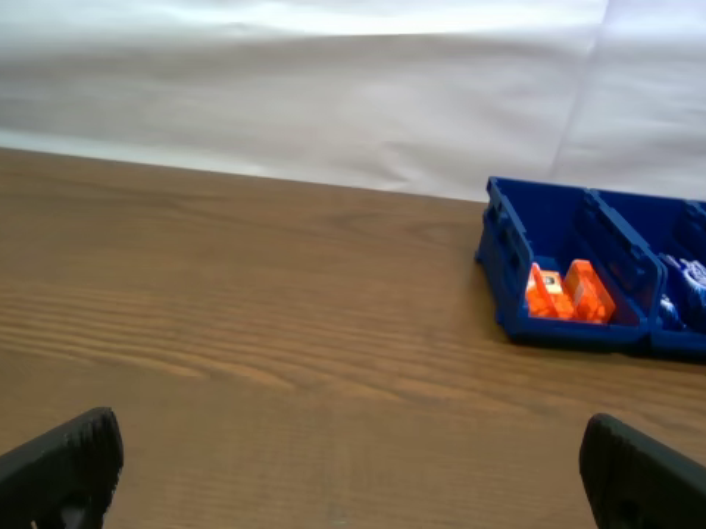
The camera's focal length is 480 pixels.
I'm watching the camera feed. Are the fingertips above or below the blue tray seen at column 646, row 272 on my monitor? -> below
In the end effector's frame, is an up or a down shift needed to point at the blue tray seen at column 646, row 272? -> down
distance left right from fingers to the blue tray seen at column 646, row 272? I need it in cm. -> right 20.9
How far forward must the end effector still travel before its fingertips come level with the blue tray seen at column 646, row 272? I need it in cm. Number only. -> 25.4
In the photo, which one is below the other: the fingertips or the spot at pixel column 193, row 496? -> the spot at pixel column 193, row 496
